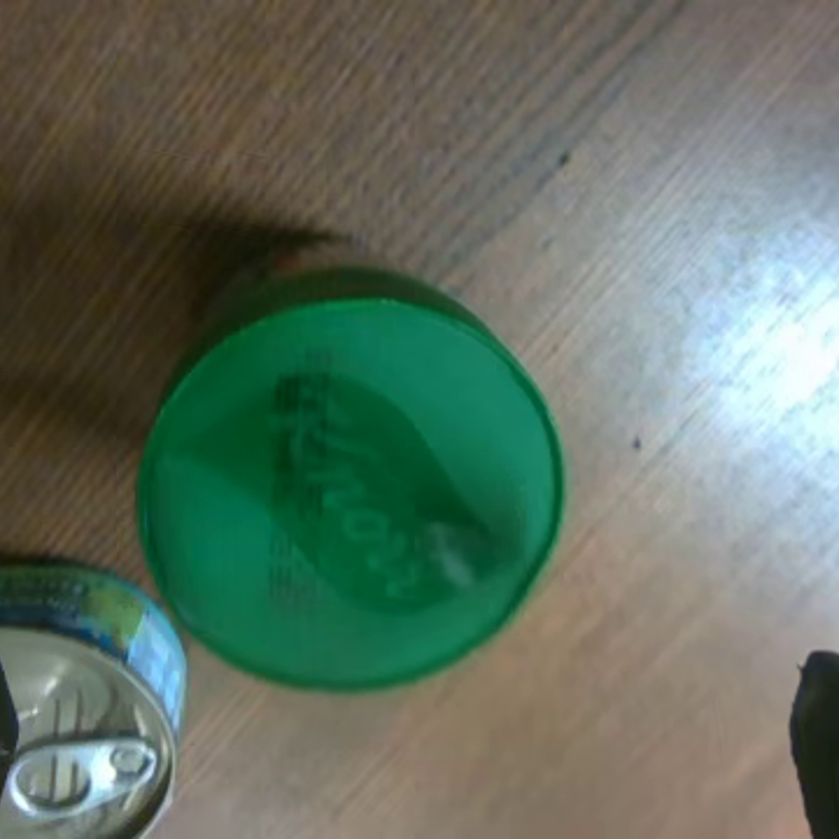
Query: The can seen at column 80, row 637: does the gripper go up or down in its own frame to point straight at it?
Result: Down
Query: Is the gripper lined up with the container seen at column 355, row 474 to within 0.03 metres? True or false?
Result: True
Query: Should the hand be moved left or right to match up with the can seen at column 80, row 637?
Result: Left
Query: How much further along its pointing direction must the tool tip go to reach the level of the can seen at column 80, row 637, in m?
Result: About 0.063 metres
